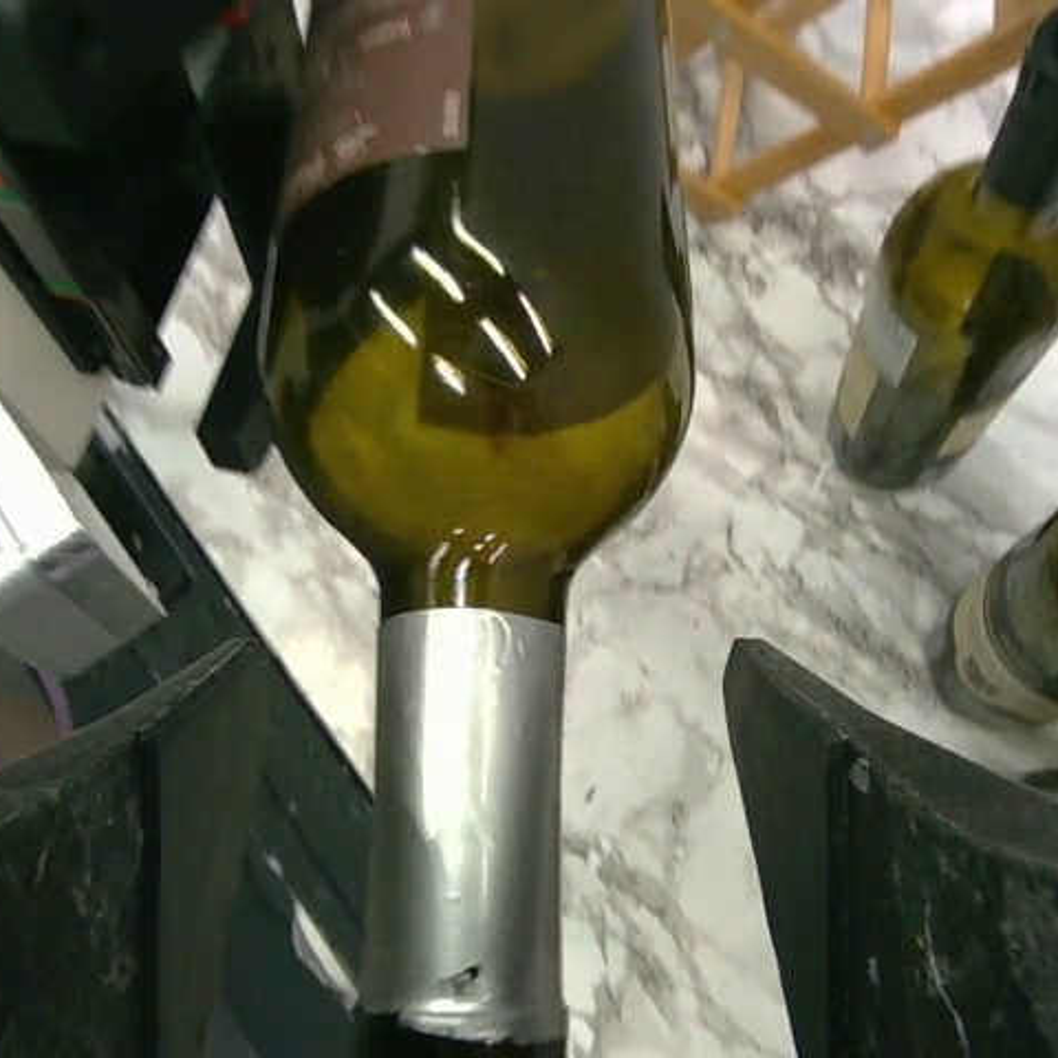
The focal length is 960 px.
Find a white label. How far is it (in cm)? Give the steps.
Location: (988, 677)
Opposite edges: (959, 600), (1036, 721)
Apparent span = √((1036 - 959)² + (721 - 600)²) = 143 px
Real span ≈ 5.8 cm
Distance from the camera = focal length × real span / apparent span = 960 × 5.8 / 143 = 38.9 cm
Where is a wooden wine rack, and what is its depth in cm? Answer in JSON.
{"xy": [858, 100], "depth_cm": 46.3}
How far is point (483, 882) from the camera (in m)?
0.12
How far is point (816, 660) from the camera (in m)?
0.50
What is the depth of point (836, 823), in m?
0.10
